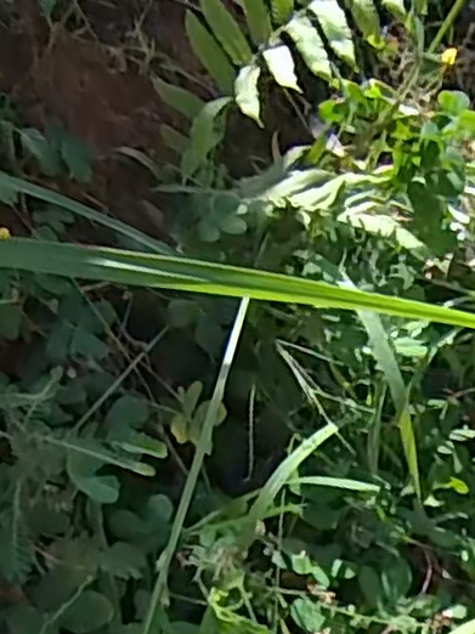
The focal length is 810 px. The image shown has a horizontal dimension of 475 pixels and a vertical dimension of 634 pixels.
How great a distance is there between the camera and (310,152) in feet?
2.061

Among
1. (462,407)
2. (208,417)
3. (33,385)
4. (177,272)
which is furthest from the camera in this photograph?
(462,407)

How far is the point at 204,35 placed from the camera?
0.597m

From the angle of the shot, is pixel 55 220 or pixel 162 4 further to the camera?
pixel 162 4

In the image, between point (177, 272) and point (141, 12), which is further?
point (141, 12)

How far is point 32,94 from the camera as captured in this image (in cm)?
61.0

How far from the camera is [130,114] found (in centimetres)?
65.4

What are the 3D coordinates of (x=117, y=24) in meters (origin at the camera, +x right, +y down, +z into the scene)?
(-0.101, -0.247, 0.704)

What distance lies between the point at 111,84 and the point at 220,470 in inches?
12.45

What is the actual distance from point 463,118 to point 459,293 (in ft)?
0.602

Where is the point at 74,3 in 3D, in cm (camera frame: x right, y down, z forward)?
(-13.2, -25.7, 68.4)

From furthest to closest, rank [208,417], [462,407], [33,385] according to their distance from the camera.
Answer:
[462,407], [208,417], [33,385]

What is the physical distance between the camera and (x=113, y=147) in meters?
0.627

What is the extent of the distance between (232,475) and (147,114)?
0.293m

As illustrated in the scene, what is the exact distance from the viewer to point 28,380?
505 millimetres

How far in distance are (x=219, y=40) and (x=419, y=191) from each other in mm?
183

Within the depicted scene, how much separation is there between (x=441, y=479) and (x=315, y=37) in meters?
0.357

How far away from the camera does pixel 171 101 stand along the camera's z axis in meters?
0.640

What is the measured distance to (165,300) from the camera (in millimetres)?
595

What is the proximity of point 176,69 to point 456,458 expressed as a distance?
400 mm

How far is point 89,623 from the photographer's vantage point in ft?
1.449

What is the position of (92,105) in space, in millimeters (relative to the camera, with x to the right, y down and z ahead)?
(-110, -163, 640)

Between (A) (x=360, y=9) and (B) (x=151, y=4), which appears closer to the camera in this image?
(A) (x=360, y=9)
